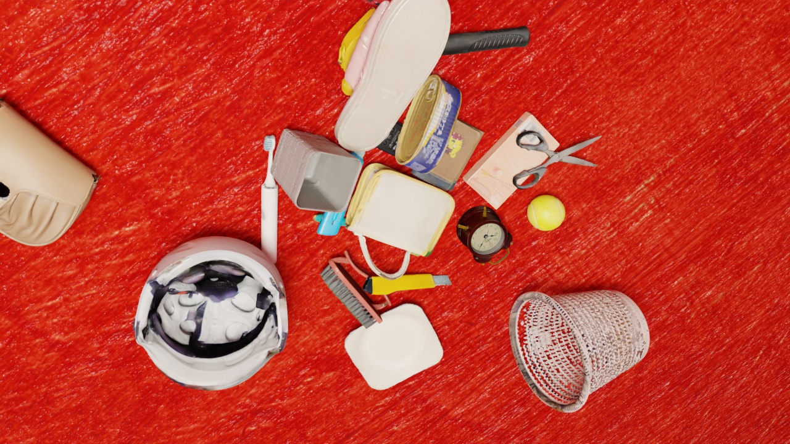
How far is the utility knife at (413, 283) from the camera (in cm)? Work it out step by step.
Edge pixels: (363, 286), (451, 281)
Actual size parallel to the image plane ≈ 15.8 cm
Apparent size = √((451 − 363)² + (286 − 281)²) = 88 px
Focal length ≈ 570 px
Distance from the camera = focal length × actual size / apparent size = 570 × 15.8 / 88 = 102.3 cm
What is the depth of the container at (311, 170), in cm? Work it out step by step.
Edge pixels: (274, 157), (355, 185)
Actual size parallel to the image plane ≈ 13.0 cm
Apparent size = √((355 − 274)² + (185 − 157)²) = 86 px
Distance from the camera = focal length × actual size / apparent size = 570 × 13.0 / 86 = 86.2 cm
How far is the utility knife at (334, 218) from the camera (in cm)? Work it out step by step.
Edge pixels: (364, 152), (318, 234)
Actual size parallel to the image plane ≈ 15.3 cm
Apparent size = √((364 − 318)² + (234 − 152)²) = 94 px
Distance from the camera = focal length × actual size / apparent size = 570 × 15.3 / 94 = 92.8 cm
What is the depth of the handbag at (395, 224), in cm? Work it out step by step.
Edge pixels: (415, 178), (375, 273)
Actual size parallel to the image plane ≈ 17.3 cm
Apparent size = √((415 − 375)² + (273 − 178)²) = 103 px
Distance from the camera = focal length × actual size / apparent size = 570 × 17.3 / 103 = 95.7 cm
